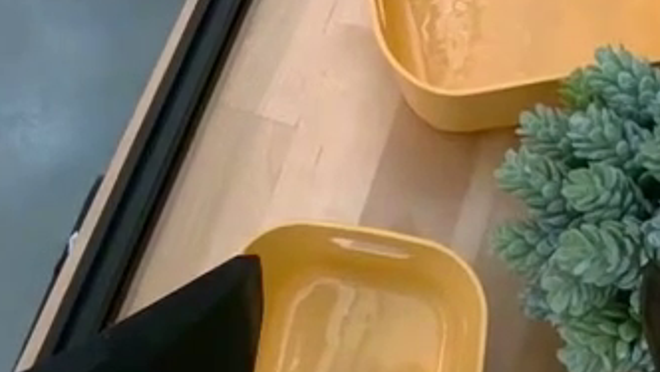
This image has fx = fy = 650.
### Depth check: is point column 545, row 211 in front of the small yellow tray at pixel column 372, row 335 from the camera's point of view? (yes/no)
Yes.

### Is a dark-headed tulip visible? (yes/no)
No.

